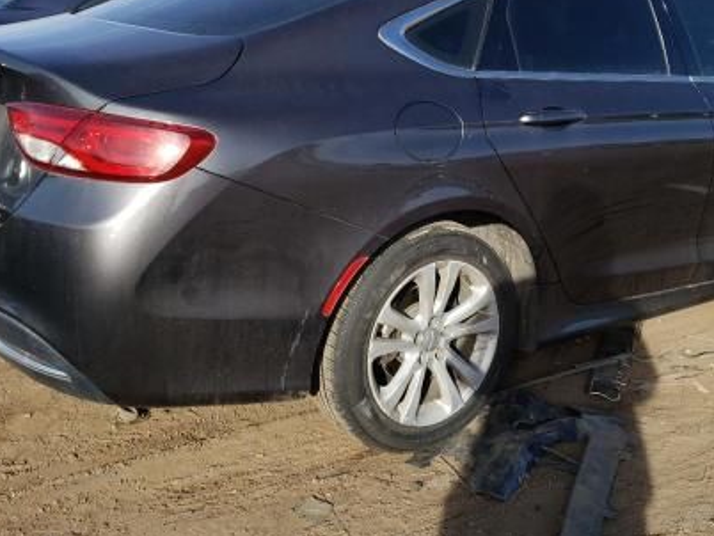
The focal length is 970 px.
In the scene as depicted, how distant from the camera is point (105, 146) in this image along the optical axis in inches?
102

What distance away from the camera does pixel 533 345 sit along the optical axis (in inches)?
136

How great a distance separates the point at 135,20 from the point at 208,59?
0.60m

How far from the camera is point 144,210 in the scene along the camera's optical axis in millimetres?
2575

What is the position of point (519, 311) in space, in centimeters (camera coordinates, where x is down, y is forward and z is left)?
(15, 337, -57)

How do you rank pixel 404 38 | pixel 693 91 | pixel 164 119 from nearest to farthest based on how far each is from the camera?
pixel 164 119 < pixel 404 38 < pixel 693 91

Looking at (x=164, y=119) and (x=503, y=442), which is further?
(x=503, y=442)

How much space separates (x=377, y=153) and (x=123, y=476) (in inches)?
51.9

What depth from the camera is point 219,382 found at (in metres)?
2.84

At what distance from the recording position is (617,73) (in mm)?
3549

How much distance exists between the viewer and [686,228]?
381cm

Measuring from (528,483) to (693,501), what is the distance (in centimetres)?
52

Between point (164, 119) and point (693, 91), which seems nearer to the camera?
point (164, 119)

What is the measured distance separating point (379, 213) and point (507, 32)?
0.88 metres

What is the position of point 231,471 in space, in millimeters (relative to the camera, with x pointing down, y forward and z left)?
(660, 3233, 406)

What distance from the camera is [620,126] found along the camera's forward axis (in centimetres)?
347

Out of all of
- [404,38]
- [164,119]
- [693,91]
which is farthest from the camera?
[693,91]

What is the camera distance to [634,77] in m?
3.60

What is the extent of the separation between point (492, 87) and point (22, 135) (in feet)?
4.81

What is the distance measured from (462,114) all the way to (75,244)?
4.10 ft

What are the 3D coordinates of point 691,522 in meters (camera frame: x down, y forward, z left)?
(0.77, 2.95, -1.02)

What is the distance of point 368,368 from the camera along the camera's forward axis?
3050 millimetres
